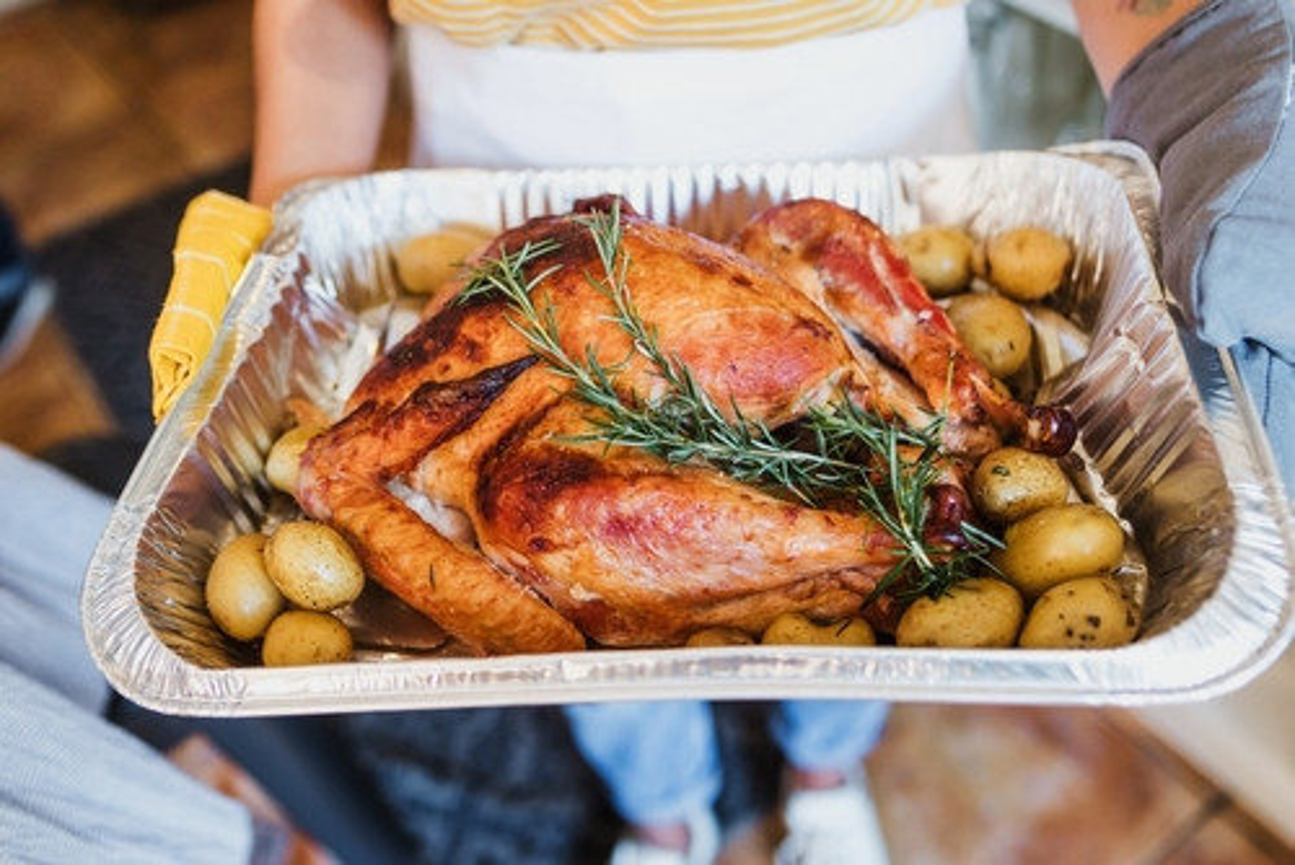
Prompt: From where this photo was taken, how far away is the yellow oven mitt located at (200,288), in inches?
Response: around 34.8 inches

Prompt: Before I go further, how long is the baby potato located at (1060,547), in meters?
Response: around 0.055 meters

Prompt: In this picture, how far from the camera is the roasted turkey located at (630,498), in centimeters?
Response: around 77.8 centimeters

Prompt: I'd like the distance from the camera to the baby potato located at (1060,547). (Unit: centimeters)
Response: around 78.2 centimeters

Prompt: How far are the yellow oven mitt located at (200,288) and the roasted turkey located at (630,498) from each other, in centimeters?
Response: around 25.1 centimeters

